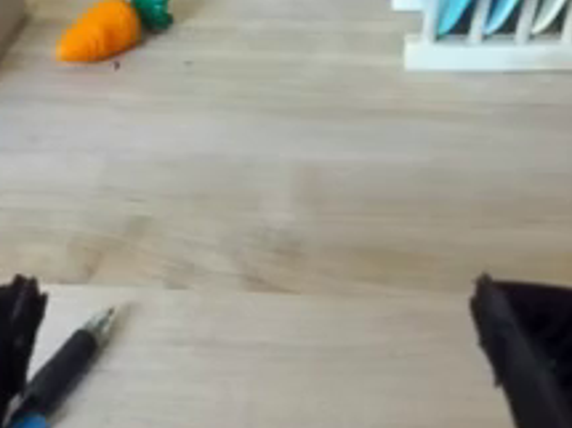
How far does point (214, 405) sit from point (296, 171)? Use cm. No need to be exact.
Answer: 14 cm.
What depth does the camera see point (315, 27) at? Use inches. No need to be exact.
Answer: 22 in.
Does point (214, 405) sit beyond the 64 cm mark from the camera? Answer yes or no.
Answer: No.
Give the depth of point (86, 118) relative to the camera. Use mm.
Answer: 494 mm.
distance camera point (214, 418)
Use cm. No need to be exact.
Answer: 36 cm.
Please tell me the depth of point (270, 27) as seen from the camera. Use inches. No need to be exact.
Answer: 22 in.
